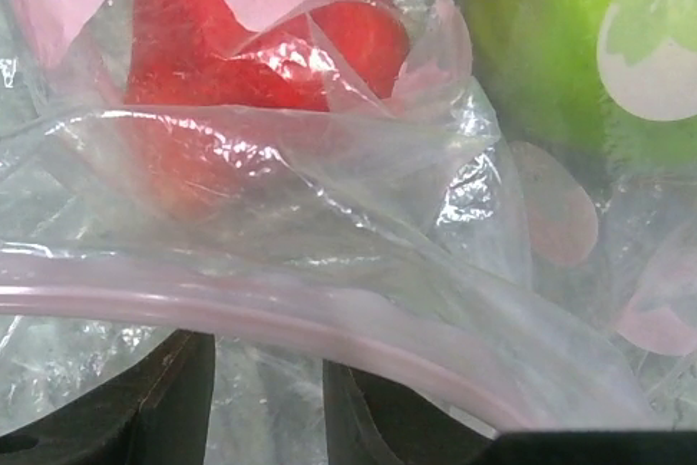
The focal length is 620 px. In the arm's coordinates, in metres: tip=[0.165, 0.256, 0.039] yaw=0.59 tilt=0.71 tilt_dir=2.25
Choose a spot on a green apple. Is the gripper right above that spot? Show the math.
Green apple: pixel (673, 26)
Spot straight below the gripper: (278, 299)
Gap right in the image ≈ 0.067 m
Gap up in the image ≈ 0.061 m
Image right, in the arm's axes = (cos(yaw), sin(yaw)) = (cos(0.59), sin(0.59)) = (0.831, 0.556)
Image up, in the arm's axes = (-sin(yaw), cos(yaw)) = (-0.556, 0.831)
Move = gap right · image right + gap up · image up = 0.067 · (0.831, 0.556) + 0.061 · (-0.556, 0.831) = (0.022, 0.088) m
New position = tip + move = (0.165, 0.256) + (0.022, 0.088) = (0.187, 0.344) m
Length of the move = √(0.022² + 0.088²) = 0.091 m
Lined up (within 0.02 m)? 0.091 ≥ 0.02, so no
